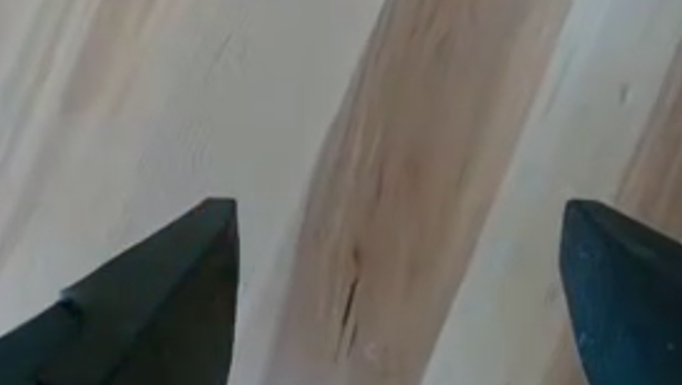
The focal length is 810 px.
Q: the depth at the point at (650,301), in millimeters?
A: 86 millimeters
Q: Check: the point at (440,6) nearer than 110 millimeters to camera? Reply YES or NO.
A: NO
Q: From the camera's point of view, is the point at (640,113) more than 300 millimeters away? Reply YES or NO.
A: NO
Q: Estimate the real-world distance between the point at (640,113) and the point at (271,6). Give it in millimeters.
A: 97 millimeters
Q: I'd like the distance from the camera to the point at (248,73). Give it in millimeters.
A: 210 millimeters
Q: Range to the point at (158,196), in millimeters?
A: 212 millimeters
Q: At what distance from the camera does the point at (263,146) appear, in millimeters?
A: 209 millimeters
